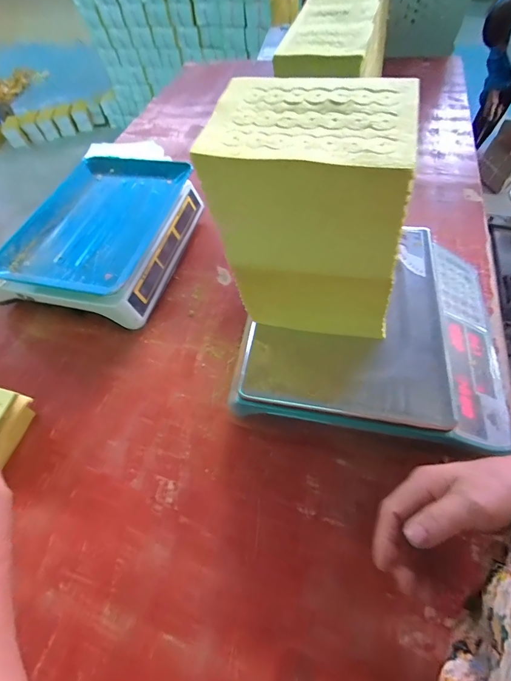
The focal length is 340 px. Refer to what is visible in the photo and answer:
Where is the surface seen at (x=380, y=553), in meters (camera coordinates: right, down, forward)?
(0.108, 0.182, 0.312)

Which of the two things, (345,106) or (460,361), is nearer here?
(345,106)

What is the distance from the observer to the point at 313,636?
36.5 centimetres

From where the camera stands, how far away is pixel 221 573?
0.395 m

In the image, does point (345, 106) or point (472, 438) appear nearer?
point (345, 106)

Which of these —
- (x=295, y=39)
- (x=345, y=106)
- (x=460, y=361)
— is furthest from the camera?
(x=295, y=39)

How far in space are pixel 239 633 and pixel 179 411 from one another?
0.813 feet

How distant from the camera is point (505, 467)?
305 mm

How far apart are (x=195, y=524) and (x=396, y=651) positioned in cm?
23.2

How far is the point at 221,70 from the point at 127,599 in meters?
1.277

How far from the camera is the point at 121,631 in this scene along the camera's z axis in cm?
37.4

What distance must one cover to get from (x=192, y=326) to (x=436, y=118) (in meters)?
0.818

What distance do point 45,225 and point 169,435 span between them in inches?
16.59

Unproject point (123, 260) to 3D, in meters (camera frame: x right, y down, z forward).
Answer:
(-0.205, -0.125, 0.514)

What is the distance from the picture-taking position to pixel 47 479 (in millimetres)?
453

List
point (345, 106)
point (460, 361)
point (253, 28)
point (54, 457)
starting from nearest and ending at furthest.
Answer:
point (345, 106) → point (460, 361) → point (54, 457) → point (253, 28)

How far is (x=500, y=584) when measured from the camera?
264 mm

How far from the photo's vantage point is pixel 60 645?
0.373m

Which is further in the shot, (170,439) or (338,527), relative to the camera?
(170,439)

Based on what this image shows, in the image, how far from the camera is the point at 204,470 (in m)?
0.449

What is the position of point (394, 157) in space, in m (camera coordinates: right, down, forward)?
(0.093, -0.123, 0.221)

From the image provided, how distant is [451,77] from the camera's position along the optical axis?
0.935 meters

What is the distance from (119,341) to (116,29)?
7.694ft
